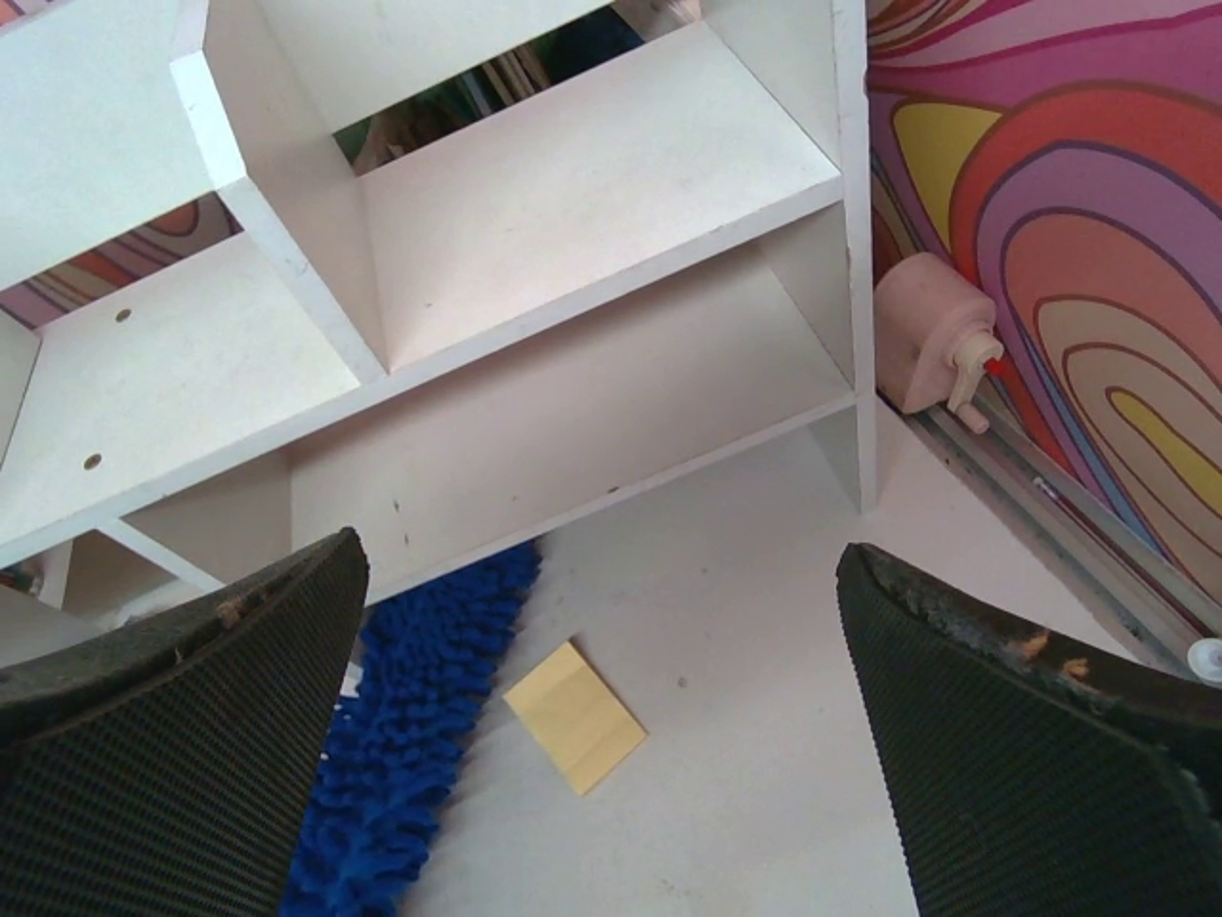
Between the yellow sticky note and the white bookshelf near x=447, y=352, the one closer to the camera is the white bookshelf.
